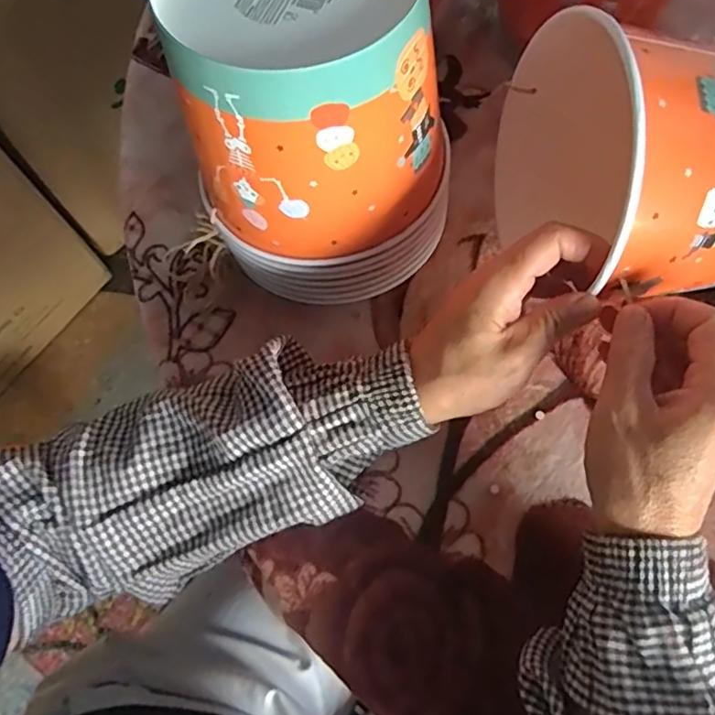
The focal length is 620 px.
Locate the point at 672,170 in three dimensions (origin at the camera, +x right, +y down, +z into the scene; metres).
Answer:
(0.143, -0.085, 0.265)

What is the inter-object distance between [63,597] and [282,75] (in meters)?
0.288

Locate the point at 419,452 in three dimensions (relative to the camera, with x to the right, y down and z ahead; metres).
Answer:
(0.038, 0.057, 0.374)

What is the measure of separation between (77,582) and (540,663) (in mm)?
240

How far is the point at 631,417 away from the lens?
0.266 metres

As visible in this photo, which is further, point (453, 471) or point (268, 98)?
point (453, 471)

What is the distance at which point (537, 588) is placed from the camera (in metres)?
0.339

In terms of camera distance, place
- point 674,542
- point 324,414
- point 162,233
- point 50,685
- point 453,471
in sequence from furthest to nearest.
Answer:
point 50,685
point 162,233
point 453,471
point 324,414
point 674,542

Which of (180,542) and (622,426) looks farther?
(180,542)

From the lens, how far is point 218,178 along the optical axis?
1.108 ft

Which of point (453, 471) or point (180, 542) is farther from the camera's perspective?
point (453, 471)

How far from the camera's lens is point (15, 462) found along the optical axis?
329 millimetres

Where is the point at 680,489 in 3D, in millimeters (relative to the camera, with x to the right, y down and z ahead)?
(136, 55, 255)

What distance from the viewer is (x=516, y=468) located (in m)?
0.365

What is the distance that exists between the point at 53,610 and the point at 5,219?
2.833ft

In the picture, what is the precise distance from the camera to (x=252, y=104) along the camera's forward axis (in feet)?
0.900

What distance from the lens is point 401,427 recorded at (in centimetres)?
31.5

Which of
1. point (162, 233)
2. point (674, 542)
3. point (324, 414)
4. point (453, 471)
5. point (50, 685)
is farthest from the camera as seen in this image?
point (50, 685)

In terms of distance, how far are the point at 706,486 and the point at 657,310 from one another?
0.271 feet

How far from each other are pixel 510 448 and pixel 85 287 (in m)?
1.114

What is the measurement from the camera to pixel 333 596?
349 mm

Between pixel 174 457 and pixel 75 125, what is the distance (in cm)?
88.7

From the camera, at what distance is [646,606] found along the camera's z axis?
0.255m
